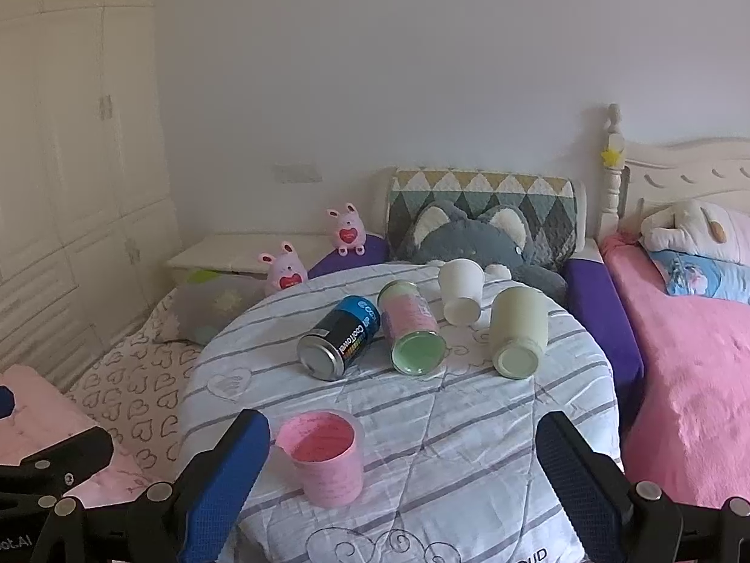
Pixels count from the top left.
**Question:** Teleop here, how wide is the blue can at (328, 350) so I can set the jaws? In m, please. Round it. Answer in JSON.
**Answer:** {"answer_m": 0.06}

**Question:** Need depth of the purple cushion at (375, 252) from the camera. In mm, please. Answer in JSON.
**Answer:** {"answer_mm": 1225}

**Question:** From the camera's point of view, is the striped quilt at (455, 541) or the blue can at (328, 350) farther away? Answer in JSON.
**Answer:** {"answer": "blue can"}

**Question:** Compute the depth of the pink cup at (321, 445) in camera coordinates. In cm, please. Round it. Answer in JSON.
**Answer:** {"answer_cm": 30}

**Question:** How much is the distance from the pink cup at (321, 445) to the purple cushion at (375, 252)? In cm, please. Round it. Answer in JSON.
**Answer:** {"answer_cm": 98}

